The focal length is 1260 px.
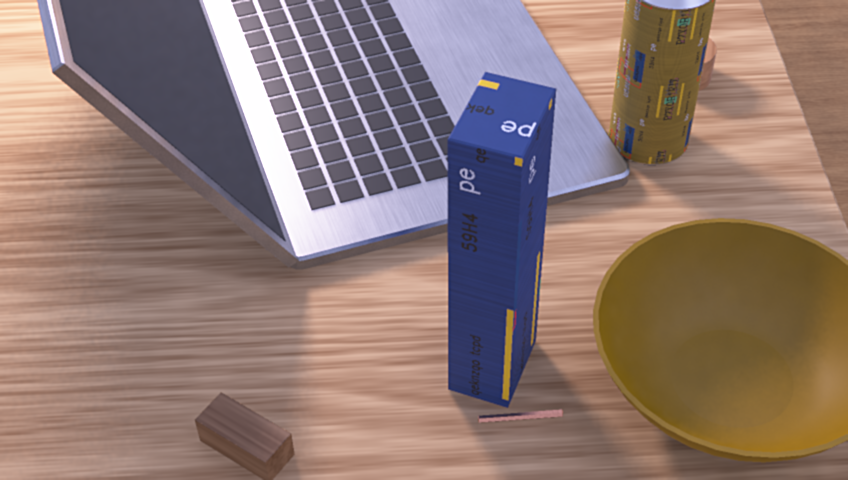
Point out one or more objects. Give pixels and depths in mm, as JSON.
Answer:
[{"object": "bowl", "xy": [730, 337], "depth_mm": 725}, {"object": "block", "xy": [245, 437], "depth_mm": 664}]

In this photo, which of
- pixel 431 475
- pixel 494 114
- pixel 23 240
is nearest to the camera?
pixel 494 114

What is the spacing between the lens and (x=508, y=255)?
607 millimetres

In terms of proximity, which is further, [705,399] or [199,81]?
[199,81]

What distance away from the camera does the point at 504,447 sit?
681 millimetres

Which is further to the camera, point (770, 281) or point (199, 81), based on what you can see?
point (199, 81)

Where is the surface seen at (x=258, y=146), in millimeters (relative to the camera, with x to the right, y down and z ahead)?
(-109, -62, 829)

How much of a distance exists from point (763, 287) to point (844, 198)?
1.270m

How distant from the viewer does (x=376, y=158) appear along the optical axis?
81.8 centimetres

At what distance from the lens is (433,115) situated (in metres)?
0.845

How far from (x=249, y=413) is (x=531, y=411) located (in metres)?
0.155

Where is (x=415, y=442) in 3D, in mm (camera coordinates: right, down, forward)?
(-5, 110, 684)

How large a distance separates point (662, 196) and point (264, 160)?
10.20 inches

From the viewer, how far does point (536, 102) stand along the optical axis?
58.1cm

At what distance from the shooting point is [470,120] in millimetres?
574

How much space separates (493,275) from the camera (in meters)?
0.621

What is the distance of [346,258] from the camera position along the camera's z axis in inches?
30.57

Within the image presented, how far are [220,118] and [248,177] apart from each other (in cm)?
4.8
